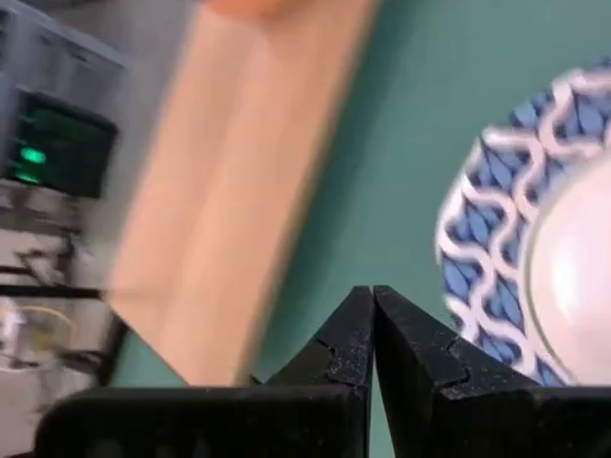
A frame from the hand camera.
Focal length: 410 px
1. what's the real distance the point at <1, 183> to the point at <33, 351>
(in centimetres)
117.2 cm.
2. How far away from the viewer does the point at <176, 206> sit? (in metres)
0.351 m.
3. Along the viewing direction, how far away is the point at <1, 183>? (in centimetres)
240.8 cm.
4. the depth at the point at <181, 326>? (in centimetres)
31.4 cm.
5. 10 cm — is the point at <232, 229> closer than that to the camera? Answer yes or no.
No.
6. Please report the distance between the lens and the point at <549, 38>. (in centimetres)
23.0 cm.
